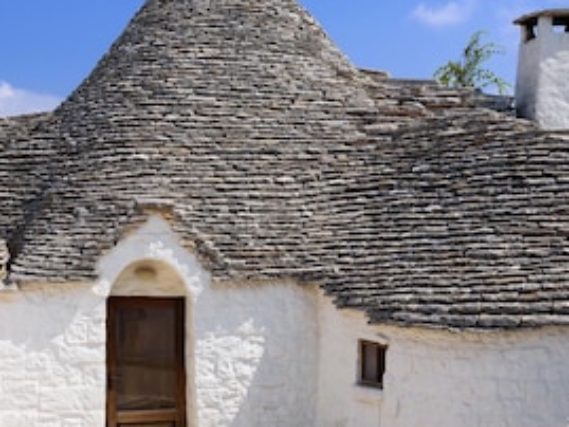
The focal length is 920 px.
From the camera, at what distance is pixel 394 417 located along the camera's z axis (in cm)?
952

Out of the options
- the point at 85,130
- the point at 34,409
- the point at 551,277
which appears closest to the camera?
the point at 551,277

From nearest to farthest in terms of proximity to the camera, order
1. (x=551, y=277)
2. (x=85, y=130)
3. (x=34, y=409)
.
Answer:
(x=551, y=277) < (x=34, y=409) < (x=85, y=130)

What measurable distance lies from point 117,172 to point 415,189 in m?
3.69

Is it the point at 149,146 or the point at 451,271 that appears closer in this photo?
the point at 451,271

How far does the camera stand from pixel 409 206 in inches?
435

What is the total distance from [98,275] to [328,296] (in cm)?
269

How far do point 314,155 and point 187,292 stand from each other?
9.09 feet

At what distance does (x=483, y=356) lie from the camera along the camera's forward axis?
8.74 m

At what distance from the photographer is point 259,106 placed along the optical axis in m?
12.7

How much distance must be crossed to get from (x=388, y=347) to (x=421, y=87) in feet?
19.7

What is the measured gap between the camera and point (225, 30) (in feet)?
44.3

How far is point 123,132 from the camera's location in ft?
39.5

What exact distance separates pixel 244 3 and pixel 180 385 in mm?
5853

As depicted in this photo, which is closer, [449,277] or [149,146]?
[449,277]

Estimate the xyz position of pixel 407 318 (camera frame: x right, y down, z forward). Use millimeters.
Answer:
(1223, 1048, 9167)

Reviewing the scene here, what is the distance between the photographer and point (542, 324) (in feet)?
27.5

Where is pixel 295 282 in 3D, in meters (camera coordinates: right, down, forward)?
(0.12, 0.83, 11.08)

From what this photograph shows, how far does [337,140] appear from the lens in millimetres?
12731

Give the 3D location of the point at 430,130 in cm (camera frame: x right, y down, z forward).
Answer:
(192, -109, 1227)

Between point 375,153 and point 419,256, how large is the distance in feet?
9.00

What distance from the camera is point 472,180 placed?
10740 millimetres
